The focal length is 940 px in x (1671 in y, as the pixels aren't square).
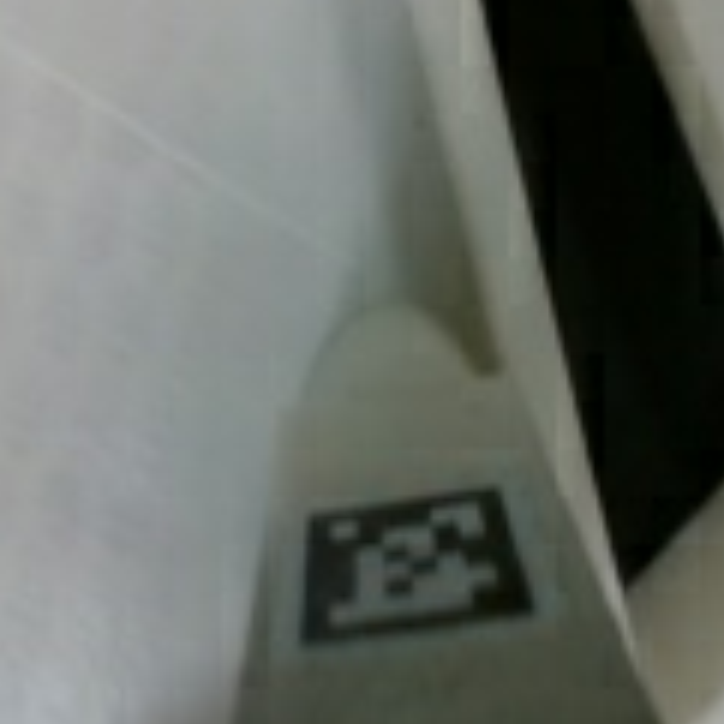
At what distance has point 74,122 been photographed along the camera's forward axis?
12.2 cm

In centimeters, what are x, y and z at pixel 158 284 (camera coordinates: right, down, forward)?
(-2.7, -0.6, 12.4)

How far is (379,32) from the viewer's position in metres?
0.118

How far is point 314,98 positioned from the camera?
119mm

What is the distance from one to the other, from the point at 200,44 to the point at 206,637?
45mm

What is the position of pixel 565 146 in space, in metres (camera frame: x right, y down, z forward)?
(0.030, -0.018, 0.137)

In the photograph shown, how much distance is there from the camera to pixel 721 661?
0.124m

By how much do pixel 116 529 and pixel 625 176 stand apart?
0.077 m

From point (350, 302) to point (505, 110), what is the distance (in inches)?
1.20

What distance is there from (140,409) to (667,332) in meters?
0.076

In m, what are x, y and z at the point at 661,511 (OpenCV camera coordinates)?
(0.045, 0.013, 0.143)

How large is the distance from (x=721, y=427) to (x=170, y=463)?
80 millimetres

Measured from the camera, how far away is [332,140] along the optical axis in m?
0.120

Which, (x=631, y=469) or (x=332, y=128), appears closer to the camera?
(x=332, y=128)

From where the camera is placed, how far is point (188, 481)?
0.128 m

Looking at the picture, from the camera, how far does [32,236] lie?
0.124 meters

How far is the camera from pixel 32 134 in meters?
0.122

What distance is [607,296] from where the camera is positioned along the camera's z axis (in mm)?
139
